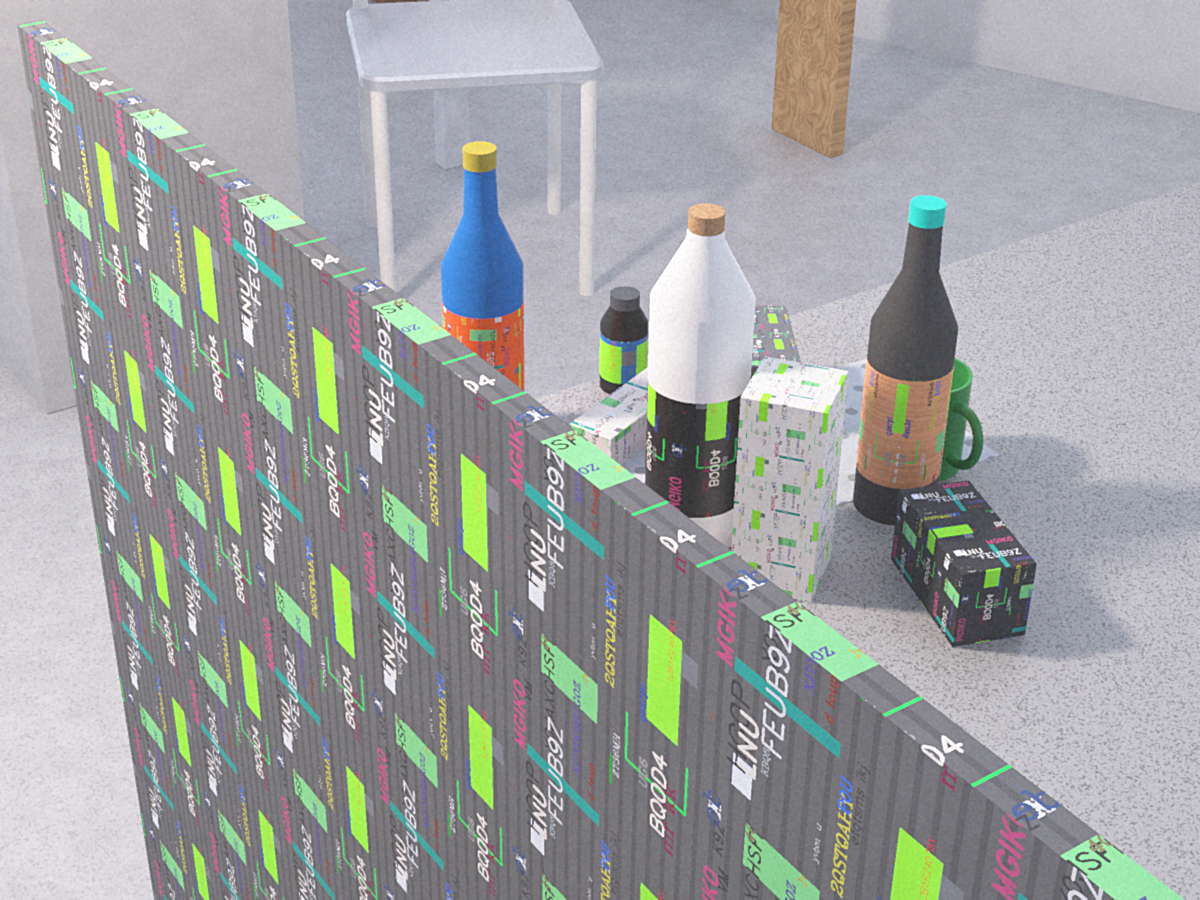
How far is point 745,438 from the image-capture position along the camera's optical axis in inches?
59.73

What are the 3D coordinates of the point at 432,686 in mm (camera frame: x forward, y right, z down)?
(1103, -100, 141)

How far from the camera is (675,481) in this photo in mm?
1597

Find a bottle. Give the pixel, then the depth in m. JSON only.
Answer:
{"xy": [622, 339], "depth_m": 1.839}

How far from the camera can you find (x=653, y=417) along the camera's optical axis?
1586mm

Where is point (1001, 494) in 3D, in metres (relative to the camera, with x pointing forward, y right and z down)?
(1.727, 0.375, 0.042)

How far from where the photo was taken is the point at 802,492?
1.524m

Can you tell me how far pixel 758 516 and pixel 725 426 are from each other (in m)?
0.082

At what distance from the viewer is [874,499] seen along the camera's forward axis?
1.673 m

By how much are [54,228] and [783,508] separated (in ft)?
2.079

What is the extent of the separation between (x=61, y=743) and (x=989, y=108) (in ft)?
9.358

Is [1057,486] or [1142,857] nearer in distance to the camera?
[1142,857]

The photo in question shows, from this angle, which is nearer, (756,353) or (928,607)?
(928,607)

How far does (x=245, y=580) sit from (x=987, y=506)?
0.633 meters

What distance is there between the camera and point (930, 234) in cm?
155.2

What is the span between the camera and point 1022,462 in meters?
1.776

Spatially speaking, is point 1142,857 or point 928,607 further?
point 928,607

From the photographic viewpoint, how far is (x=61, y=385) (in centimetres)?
314.1
